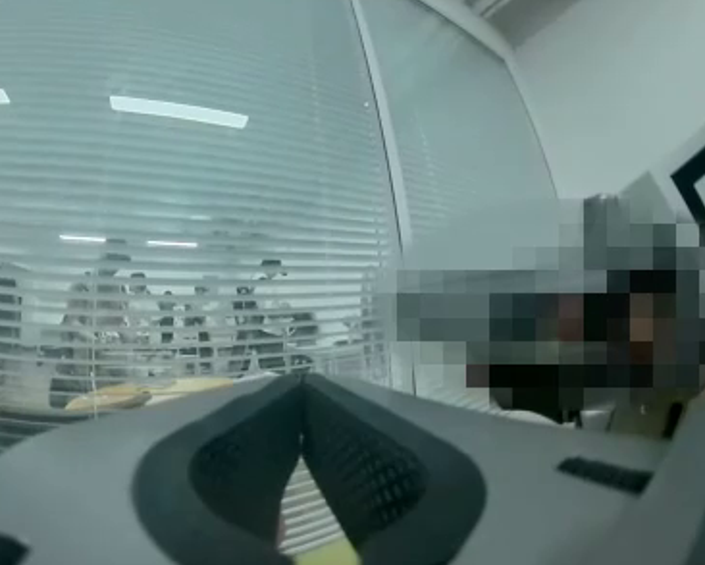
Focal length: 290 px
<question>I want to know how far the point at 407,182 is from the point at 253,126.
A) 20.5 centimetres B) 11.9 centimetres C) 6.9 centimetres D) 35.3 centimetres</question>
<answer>D</answer>
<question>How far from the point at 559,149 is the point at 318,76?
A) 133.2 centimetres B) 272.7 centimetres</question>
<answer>A</answer>
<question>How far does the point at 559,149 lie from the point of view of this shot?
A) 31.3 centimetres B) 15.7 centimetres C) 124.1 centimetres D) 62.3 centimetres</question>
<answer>C</answer>
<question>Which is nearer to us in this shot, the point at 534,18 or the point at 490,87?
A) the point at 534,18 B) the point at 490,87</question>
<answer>B</answer>
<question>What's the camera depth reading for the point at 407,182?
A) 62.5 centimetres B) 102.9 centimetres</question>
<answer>A</answer>
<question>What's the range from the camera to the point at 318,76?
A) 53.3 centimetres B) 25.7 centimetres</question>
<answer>A</answer>
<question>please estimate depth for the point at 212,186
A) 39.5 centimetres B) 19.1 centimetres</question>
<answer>A</answer>
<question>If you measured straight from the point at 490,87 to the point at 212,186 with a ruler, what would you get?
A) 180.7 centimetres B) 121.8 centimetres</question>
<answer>B</answer>
